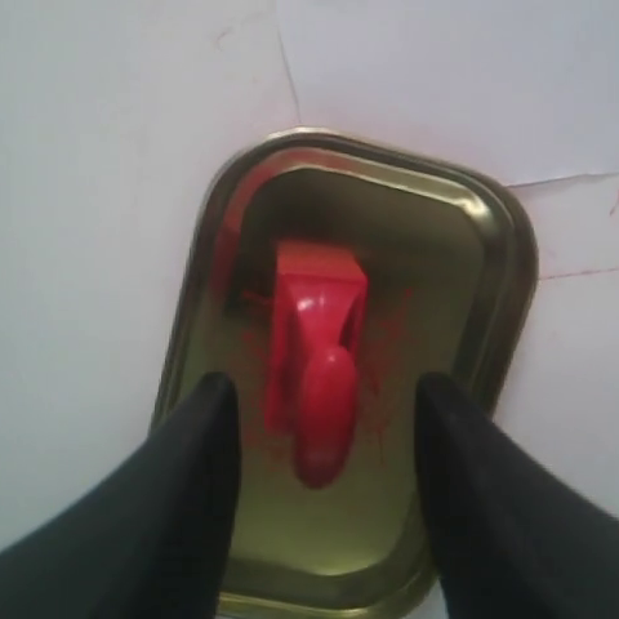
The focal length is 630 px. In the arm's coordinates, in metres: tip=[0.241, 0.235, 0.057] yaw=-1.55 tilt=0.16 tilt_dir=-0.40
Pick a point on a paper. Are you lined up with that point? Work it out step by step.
Paper: pixel (525, 90)
Where the gripper would land: (321, 452)
Offset right in the picture: about 0.055 m
Offset up in the picture: about 0.072 m
Picture right, in the arm's axes = (cos(yaw), sin(yaw)) = (cos(-1.55), sin(-1.55)) = (0.021, -1.000)
Picture up, in the arm's axes = (-sin(yaw), cos(yaw)) = (1.000, 0.021)
Move = offset right * picture right + offset up * picture up = 0.055 * (0.021, -1.000) + 0.072 * (1.000, 0.021) = (0.073, -0.053) m
Goal = tip + move = (0.241, 0.235) + (0.073, -0.053) = (0.314, 0.182) m
Distance to move = sqrt(0.073^2 + (-0.053)^2) = 0.090 m
Lined up (within 0.02 m)? 0.090 >= 0.02, so no
